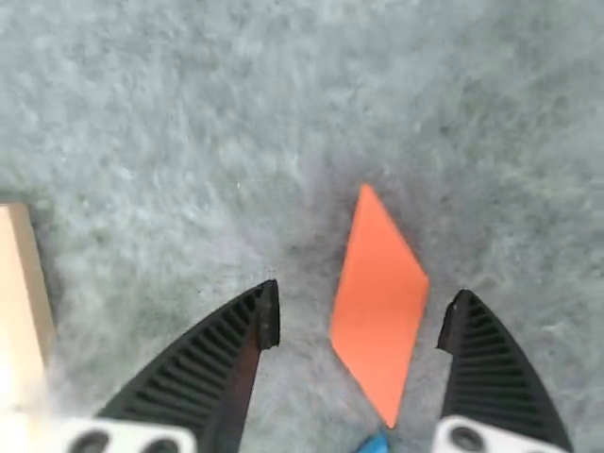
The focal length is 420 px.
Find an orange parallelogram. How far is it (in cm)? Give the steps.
Position in the image: (382, 292)
Endpoints: (336, 296), (422, 316)
Size in pixels = √((422 − 336)² + (316 − 296)²) = 88 px
Real size ≈ 2.7 cm
Depth = focal length × real size / size in pixels = 420 × 2.7 / 88 = 12.9 cm
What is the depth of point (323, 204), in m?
0.133
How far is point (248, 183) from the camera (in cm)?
13.2
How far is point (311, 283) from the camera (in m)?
0.136
